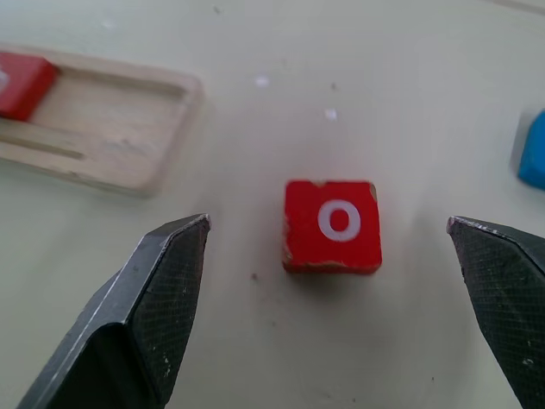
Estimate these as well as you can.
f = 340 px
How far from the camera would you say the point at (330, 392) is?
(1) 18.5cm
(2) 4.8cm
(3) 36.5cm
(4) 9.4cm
(4)

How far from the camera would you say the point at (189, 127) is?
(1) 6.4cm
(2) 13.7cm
(2)

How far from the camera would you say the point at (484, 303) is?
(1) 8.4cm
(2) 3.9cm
(1)

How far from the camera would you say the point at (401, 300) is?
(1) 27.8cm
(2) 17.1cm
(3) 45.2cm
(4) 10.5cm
(4)

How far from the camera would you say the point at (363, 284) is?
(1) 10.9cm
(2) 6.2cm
(1)

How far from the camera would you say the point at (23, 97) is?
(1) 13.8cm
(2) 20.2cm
(1)

